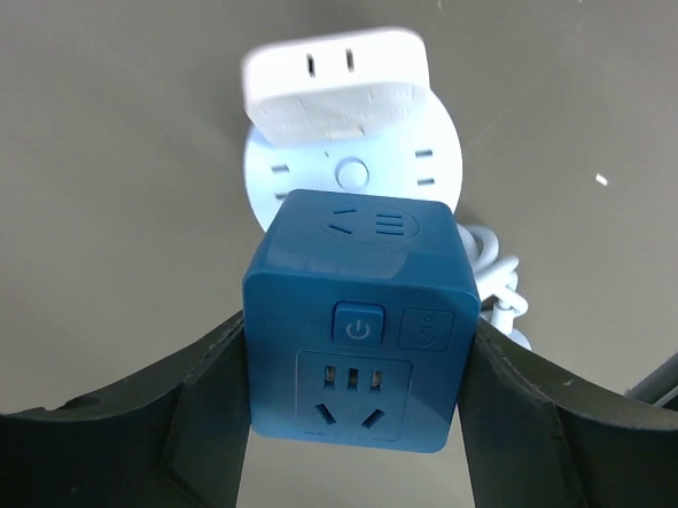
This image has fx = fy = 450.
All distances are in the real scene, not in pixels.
(1) How far is the point at (191, 13) to the point at (595, 274)?
Solution: Roughly 252 millimetres in a straight line.
(2) Give me the depth of the point at (163, 429).
Solution: 74 millimetres from the camera.
(3) If you measured from the camera, would the point at (595, 274) or the point at (342, 163) be closer?
Solution: Closer: the point at (342, 163)
